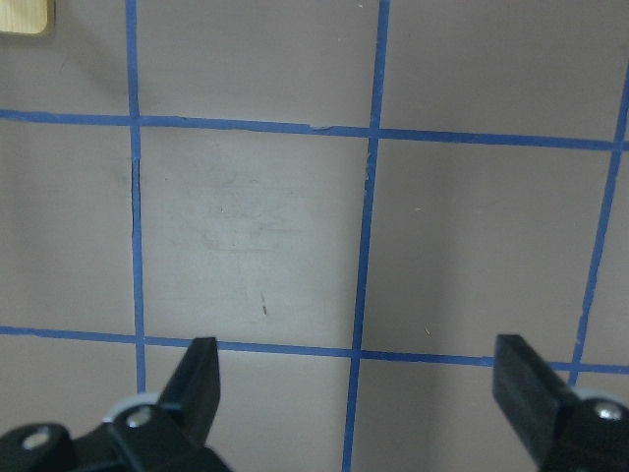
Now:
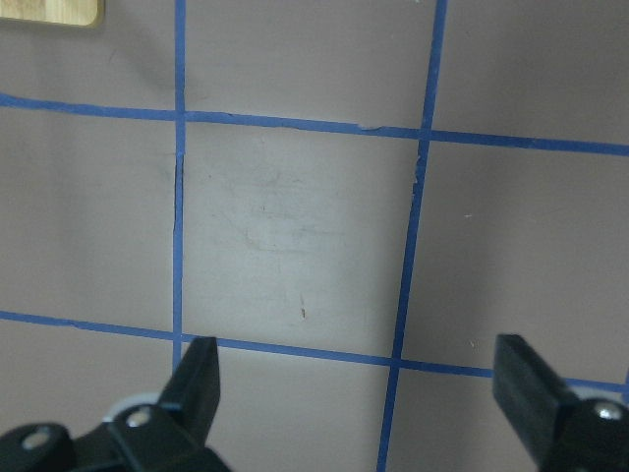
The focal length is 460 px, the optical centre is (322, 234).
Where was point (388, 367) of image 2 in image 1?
[349, 358]
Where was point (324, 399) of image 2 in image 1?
[289, 394]
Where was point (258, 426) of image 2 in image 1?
[226, 424]
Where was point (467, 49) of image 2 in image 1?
[409, 50]
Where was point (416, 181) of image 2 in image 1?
[367, 177]
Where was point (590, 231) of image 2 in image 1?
[532, 219]
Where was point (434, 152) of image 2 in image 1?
[383, 150]
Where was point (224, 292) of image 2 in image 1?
[186, 293]
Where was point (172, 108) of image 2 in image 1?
[126, 114]
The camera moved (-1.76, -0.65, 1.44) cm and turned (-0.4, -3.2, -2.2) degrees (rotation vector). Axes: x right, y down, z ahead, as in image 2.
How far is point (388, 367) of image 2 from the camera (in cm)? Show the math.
Match in image 1: (349, 358)
Lens distortion: small
Corrected for the turn = (349, 358) rotated by (0.4, 3.2, 2.2) degrees = (370, 357)
Parallax in x = 370 - 388 = -18 px
Pixels from centre = 370 - 322 = 48 px
Depth = (focal length · move right - pixels from centre · move ahead) / parallax = (460 · (-1.76) - 48 · 1.44) / (-18) = (-809.6 - 69.12) / (-18) = -878.72 / (-18) = 48.8 cm
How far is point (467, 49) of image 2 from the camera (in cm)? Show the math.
Match in image 1: (409, 50)
Lens distortion: small
Corrected for the turn = (409, 50) rotated by (0.4, 3.2, 2.2) degrees = (443, 48)
Parallax in x = 443 - 467 = -24 px
Pixels from centre = 443 - 322 = 121 px
Depth = (focal length · move right - pixels from centre · move ahead) / parallax = (460 · (-1.76) - 121 · 1.44) / (-24) = (-809.6 - 174.24) / (-24) = -983.84 / (-24) = 41.0 cm
